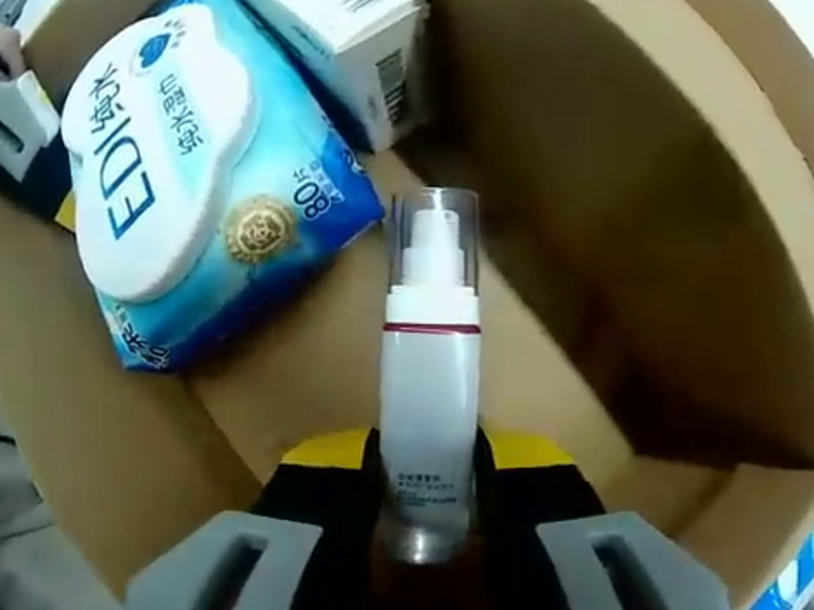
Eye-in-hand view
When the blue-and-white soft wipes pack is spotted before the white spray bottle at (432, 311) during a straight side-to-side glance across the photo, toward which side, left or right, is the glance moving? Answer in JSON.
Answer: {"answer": "right"}
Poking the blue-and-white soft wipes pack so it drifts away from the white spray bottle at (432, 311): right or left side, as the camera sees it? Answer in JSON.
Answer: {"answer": "right"}
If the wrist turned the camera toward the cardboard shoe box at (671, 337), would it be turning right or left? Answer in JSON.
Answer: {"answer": "right"}
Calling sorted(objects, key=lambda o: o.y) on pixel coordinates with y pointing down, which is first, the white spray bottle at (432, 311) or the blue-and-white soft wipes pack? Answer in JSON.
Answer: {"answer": "the blue-and-white soft wipes pack"}
